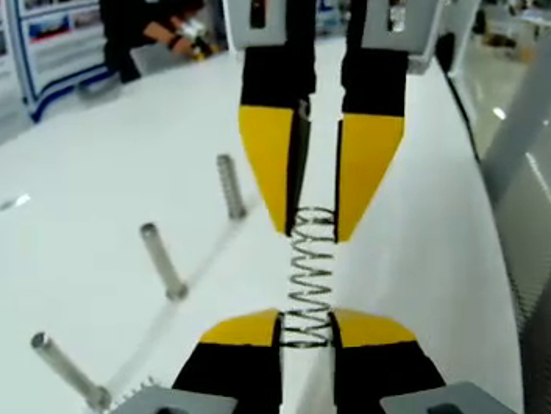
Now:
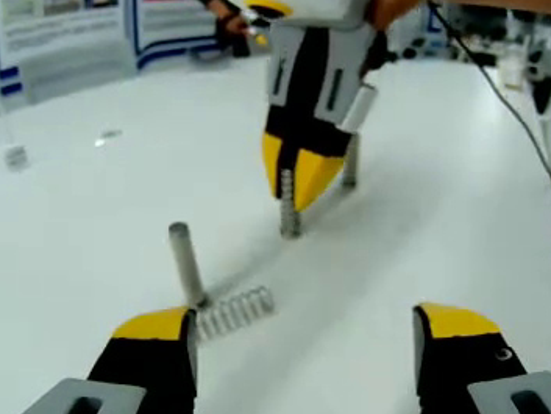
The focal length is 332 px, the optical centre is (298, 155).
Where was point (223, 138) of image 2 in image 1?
[108, 185]
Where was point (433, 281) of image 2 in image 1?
hidden
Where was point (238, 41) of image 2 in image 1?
[125, 66]
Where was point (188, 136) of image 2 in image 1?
[74, 191]
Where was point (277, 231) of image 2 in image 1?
[164, 295]
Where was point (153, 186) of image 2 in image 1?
[44, 263]
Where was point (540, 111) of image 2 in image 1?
[446, 68]
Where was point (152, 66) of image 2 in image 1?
[47, 111]
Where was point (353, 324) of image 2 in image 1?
hidden
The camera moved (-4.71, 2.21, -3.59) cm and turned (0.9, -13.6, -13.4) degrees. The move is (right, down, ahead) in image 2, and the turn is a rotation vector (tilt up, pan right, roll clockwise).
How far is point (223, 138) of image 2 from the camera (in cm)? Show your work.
Match in image 1: (108, 185)
Lens distortion: too large to triangulate
Estimated depth ≈ 45.8 cm
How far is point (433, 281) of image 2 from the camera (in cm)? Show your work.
Match in image 1: hidden, so can't triangulate
Estimated depth ≈ 20.1 cm
